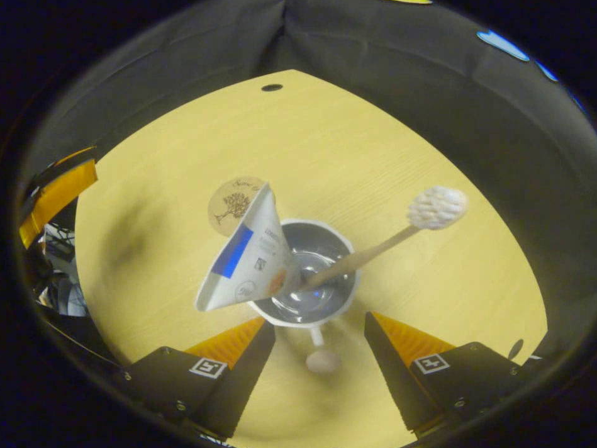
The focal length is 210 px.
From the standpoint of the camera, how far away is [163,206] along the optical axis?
27.0 cm

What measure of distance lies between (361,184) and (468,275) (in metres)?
0.219

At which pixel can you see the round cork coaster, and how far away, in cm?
(233, 196), 26.7 cm

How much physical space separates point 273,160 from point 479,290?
38.0 centimetres

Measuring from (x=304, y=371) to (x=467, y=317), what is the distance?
226 millimetres

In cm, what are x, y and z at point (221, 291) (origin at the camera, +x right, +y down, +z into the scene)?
(-2.6, 2.5, 6.1)

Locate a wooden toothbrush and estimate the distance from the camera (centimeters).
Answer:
(419, 218), 7.1 centimeters

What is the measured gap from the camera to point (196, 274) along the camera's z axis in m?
0.224

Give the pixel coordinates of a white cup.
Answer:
(309, 294)

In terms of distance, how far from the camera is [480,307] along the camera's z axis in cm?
17.3

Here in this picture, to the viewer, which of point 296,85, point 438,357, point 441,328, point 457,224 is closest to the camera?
point 438,357

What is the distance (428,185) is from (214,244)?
12.87 inches

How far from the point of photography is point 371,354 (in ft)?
0.563

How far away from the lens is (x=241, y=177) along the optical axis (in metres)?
0.282

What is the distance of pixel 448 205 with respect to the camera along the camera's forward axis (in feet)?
0.192

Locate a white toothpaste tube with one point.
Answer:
(246, 262)

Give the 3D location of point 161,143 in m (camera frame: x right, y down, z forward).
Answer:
(-0.304, -0.198, 0.334)

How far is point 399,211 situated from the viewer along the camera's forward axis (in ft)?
0.815

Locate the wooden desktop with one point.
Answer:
(318,136)

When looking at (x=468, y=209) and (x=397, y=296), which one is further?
(x=468, y=209)

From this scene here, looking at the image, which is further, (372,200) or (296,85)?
(296,85)

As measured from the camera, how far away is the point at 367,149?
300 millimetres
